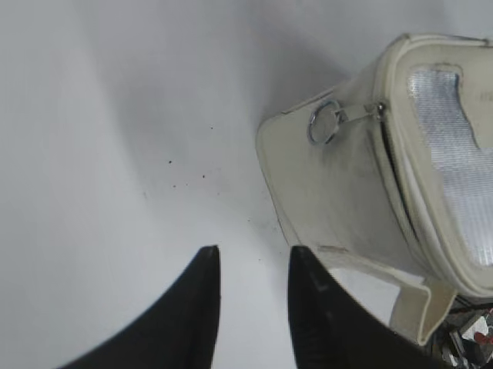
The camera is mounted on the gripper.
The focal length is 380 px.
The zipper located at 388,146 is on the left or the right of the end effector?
Right, judging by the image.
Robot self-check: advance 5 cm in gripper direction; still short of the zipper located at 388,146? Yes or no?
Yes
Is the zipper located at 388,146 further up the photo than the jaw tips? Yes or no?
Yes.
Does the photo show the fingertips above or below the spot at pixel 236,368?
The fingertips appear above the spot at pixel 236,368 in the photo.
